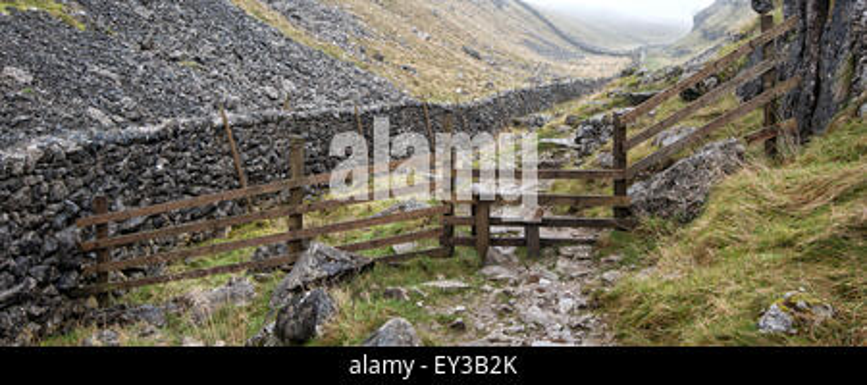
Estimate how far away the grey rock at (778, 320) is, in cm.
482.4
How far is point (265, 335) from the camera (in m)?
6.223
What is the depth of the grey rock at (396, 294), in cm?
725.0
